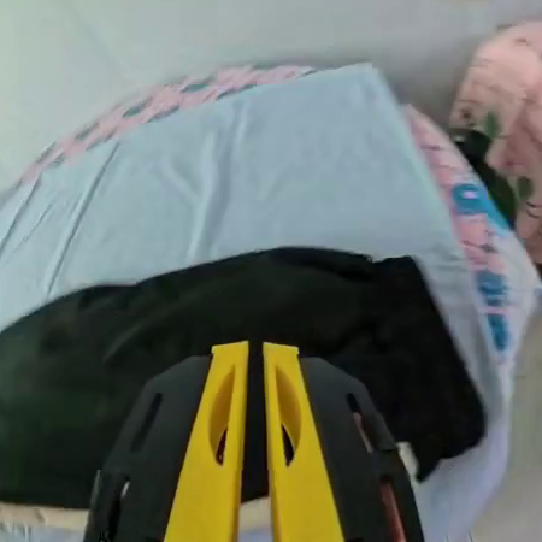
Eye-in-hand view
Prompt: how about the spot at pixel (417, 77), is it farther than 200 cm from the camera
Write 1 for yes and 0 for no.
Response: 0

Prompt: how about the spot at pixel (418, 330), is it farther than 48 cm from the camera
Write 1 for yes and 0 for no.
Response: 0

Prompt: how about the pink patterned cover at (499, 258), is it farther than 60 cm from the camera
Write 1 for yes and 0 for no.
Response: 0

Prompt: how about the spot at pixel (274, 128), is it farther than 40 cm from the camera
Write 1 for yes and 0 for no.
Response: 1

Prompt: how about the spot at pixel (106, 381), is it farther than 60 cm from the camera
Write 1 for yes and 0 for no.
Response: 0

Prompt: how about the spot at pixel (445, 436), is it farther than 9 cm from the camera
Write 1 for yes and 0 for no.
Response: 1

